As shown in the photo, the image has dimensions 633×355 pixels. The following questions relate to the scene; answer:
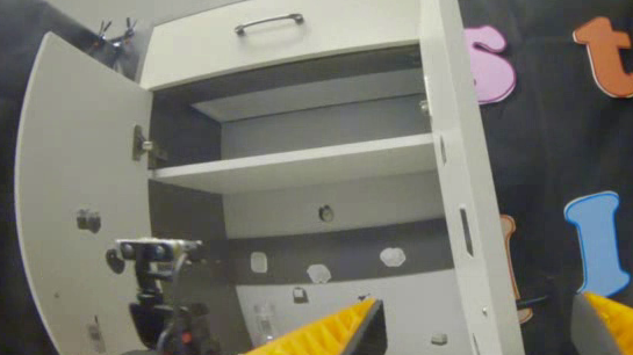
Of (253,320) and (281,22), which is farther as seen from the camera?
(253,320)

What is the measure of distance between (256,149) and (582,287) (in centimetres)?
81.5

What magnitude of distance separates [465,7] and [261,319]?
3.243 ft

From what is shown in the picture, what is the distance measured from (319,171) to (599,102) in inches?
28.75

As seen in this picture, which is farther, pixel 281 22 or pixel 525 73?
pixel 525 73

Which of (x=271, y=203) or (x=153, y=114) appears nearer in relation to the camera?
(x=153, y=114)

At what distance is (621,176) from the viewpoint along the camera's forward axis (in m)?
0.674

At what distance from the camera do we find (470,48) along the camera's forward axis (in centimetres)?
80.1

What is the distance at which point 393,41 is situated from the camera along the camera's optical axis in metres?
0.510

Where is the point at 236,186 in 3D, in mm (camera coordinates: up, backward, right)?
(-20, -684, -152)

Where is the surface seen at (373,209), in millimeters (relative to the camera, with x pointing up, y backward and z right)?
(-70, -710, 108)

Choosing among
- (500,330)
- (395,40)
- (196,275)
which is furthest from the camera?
(196,275)

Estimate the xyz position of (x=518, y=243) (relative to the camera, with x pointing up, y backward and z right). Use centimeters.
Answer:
(-17.5, -71.9, 43.2)

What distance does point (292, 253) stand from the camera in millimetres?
730

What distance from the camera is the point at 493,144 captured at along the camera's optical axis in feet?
2.492

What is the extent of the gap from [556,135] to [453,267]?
0.441 metres

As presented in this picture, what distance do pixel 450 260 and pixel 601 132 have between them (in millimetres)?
534

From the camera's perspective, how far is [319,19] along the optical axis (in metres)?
0.546

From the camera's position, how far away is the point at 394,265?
0.690m

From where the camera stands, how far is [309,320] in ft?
2.332

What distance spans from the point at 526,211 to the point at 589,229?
0.170 m

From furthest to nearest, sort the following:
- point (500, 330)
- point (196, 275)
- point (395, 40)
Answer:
point (196, 275) → point (395, 40) → point (500, 330)

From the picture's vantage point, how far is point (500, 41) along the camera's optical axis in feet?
2.608
